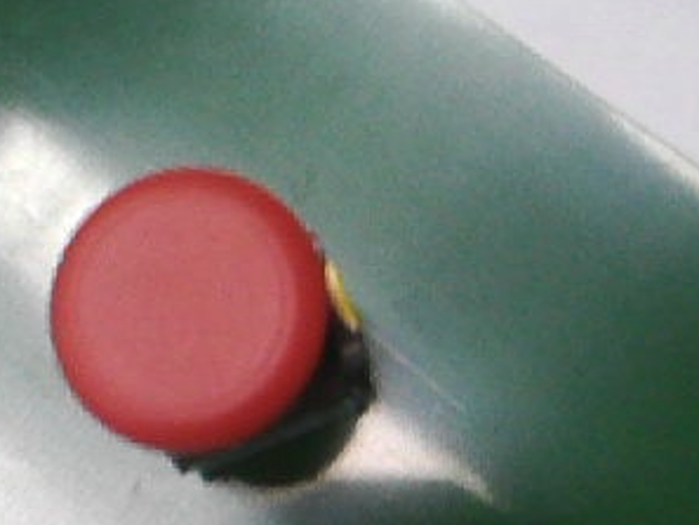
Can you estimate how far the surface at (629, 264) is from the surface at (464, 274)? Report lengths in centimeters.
3.0 cm
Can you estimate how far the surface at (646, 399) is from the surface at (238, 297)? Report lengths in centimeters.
10.5 cm
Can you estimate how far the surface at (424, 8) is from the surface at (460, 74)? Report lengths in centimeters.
1.5 cm
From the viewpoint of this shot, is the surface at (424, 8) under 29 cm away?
Yes
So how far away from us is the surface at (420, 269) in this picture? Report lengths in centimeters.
22.4 cm, roughly.
